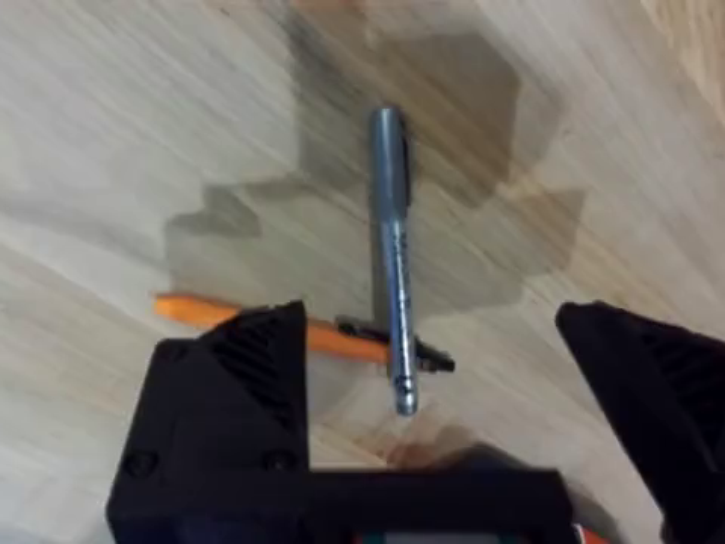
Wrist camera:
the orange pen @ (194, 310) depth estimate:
9.2 in
